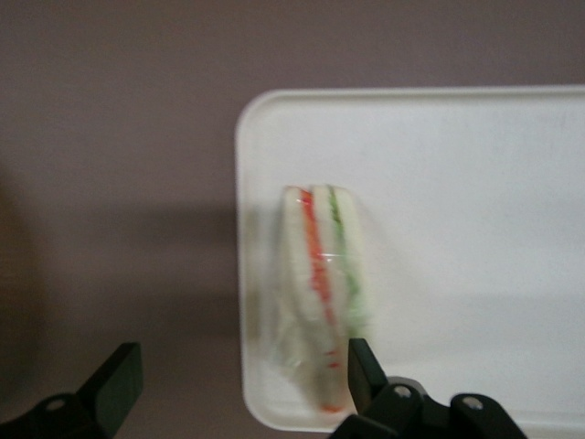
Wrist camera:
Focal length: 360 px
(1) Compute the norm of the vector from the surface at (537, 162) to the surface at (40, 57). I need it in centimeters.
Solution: 38.6 cm
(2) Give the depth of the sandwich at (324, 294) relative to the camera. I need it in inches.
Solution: 8.8 in
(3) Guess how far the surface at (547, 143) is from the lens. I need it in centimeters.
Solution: 25.6 cm
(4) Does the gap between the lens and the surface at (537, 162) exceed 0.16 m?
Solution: yes
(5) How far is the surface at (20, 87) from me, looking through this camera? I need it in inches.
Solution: 11.0 in
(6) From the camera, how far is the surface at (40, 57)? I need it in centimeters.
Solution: 27.5 cm
